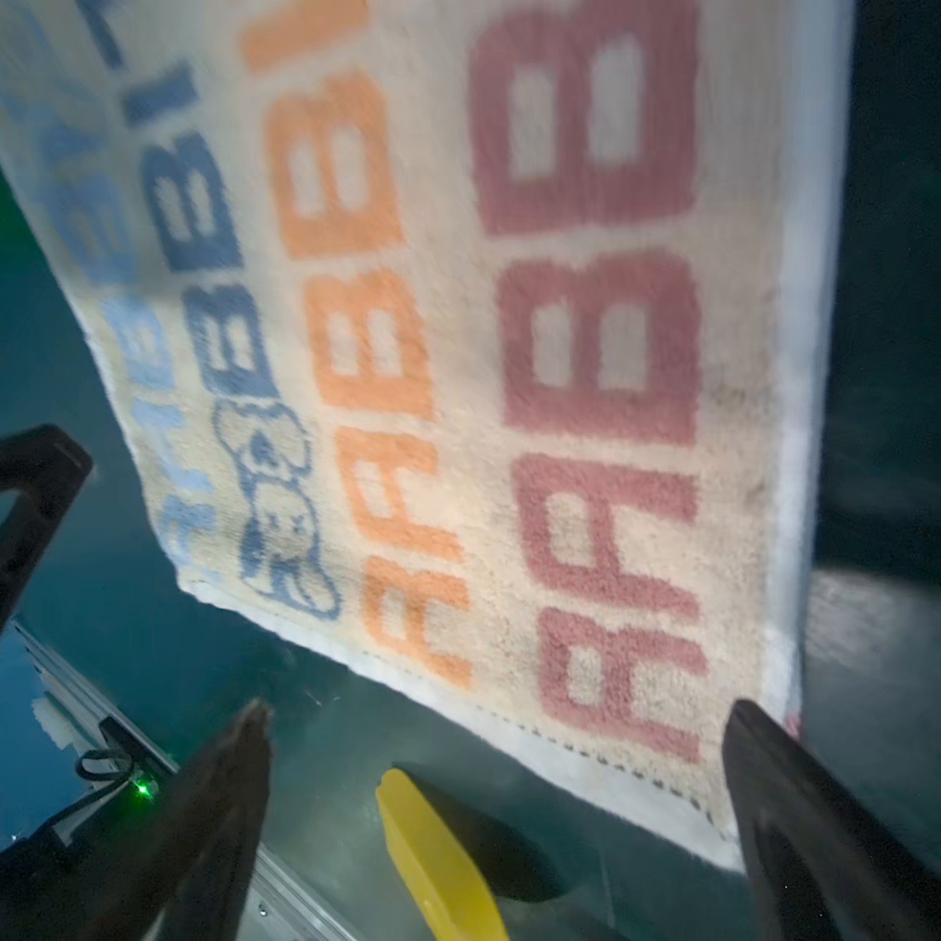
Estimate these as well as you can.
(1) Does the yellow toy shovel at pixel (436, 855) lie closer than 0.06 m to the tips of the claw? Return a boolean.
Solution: false
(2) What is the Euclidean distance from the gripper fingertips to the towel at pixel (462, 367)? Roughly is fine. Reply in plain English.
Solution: That's about 0.07 m.
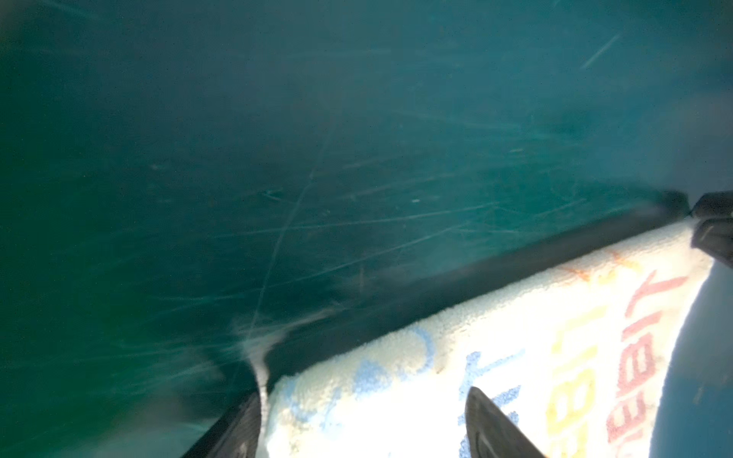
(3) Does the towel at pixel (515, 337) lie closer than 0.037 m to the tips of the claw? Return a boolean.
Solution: false
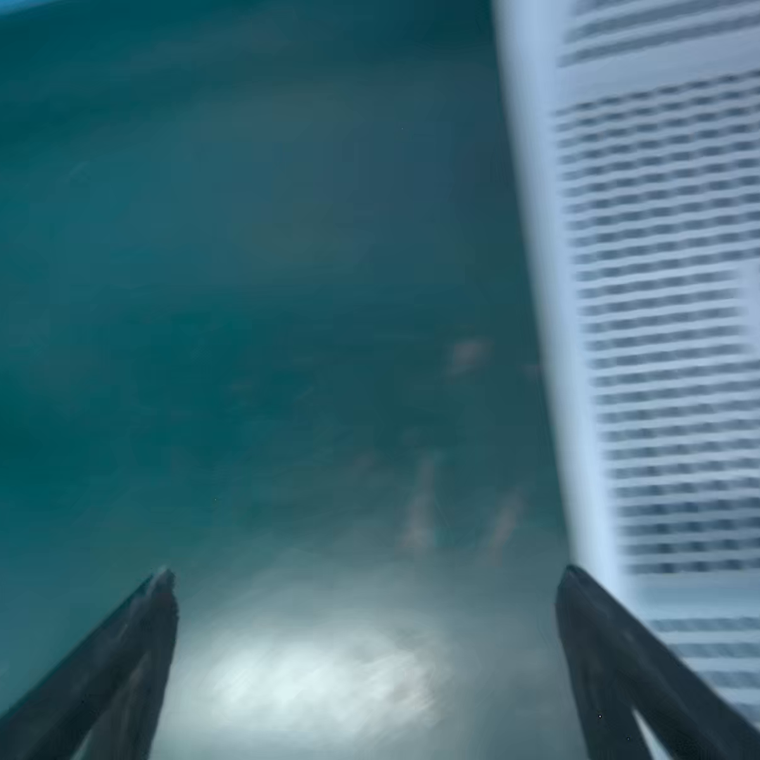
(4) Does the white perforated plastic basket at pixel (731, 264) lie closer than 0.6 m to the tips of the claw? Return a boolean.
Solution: true
